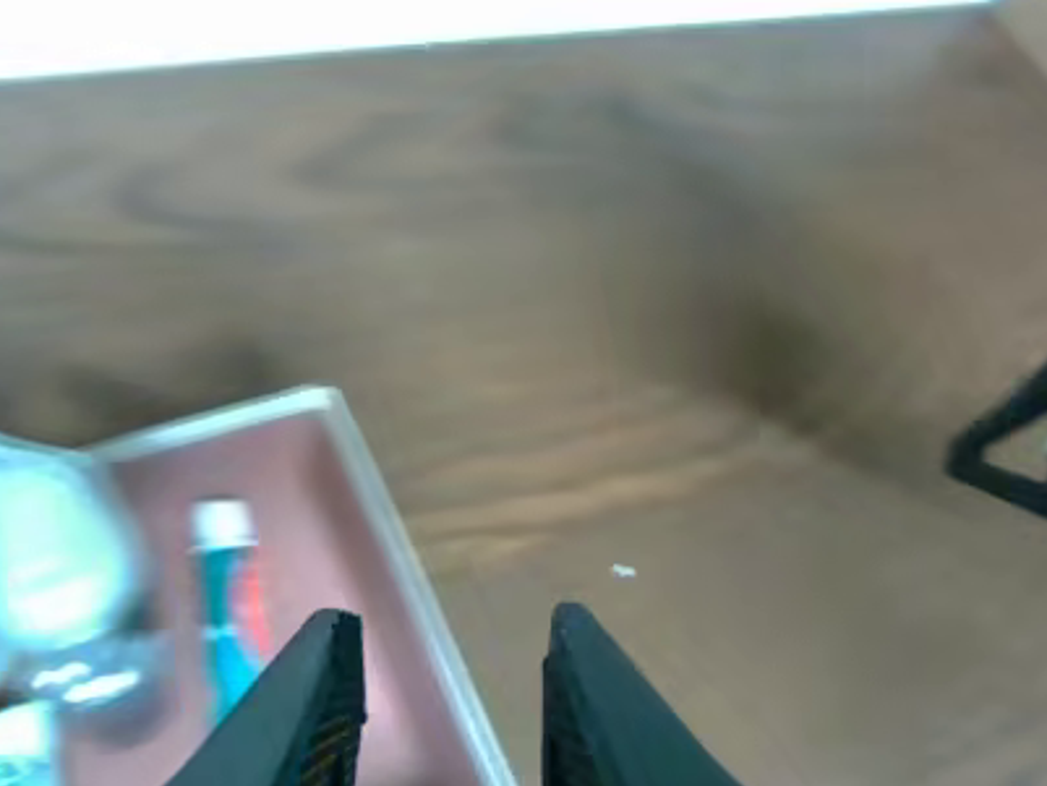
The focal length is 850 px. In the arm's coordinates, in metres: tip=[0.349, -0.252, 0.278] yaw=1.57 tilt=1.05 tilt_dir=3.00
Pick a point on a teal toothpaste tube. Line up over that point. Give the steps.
Teal toothpaste tube: pixel (225, 531)
Going straight down, the gripper lands: below the image
Error right in the image ≈ -0.023 m
Error up in the image ≈ 0.113 m
Image right, in the arm's axes = (cos(yaw), sin(yaw)) = (cos(1.57), sin(1.57)) = (0.001, 1.000)
Image up, in the arm's axes = (-sin(yaw), cos(yaw)) = (-1.000, 0.001)
Move = error right · image right + error up · image up = -0.023 · (0.001, 1.000) + 0.113 · (-1.000, 0.001) = (-0.113, -0.023) m
Target = tip + move = (0.349, -0.252) + (-0.113, -0.023) = (0.236, -0.275) m
Length of the move = √((-0.113)² + (-0.023)²) = 0.115 m
Already lined up (within 0.02 m)? 0.115 ≥ 0.02, so no
